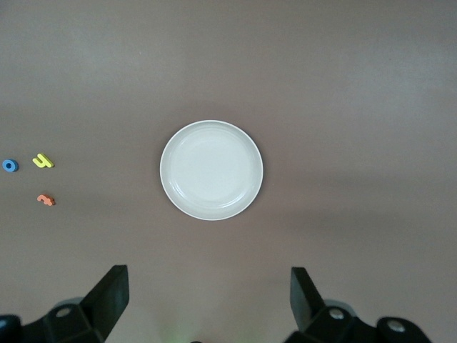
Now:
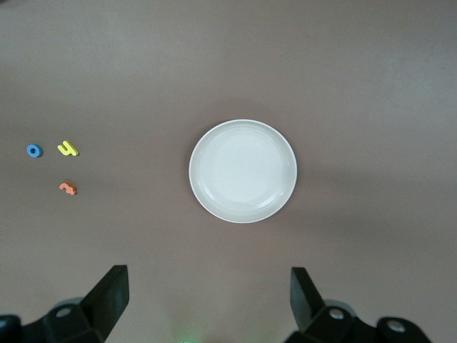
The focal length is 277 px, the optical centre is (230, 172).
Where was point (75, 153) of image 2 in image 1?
[50, 165]
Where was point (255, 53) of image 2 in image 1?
[213, 57]
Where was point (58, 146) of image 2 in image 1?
[33, 159]
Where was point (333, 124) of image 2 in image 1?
[293, 119]
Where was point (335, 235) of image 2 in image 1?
[307, 225]
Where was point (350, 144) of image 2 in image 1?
[312, 137]
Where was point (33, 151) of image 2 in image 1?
[9, 165]
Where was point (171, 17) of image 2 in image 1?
[132, 29]
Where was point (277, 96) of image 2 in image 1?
[238, 96]
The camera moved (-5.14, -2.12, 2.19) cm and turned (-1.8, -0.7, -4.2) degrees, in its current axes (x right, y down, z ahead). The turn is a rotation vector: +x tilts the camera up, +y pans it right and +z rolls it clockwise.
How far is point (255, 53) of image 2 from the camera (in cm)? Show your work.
Match in image 1: (213, 57)
Lens distortion: small
With the camera's turn undone = (213, 57) rotated by (1.8, 0.7, 4.2) degrees = (225, 46)
Parallax in x = 225 - 255 = -30 px
Pixels from centre = 225 - 230 = -5 px
Depth = (focal length * move right - pixels from centre * move ahead) / parallax = (277 * (-5.14) - (-5) * 2.19) / (-30) = (-1423.78 - (-10.95)) / (-30) = -1412.83 / (-30) = 47.1 cm
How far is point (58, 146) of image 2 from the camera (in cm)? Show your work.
Match in image 1: (33, 159)
Lens distortion: small
With the camera's turn undone = (33, 159) rotated by (1.8, 0.7, 4.2) degrees = (39, 136)
Parallax in x = 39 - 58 = -19 px
Pixels from centre = 39 - 230 = -191 px
Depth = (focal length * move right - pixels from centre * move ahead) / parallax = (277 * (-5.14) - (-191) * 2.19) / (-19) = (-1423.78 - (-418.29)) / (-19) = -1005.49 / (-19) = 52.9 cm
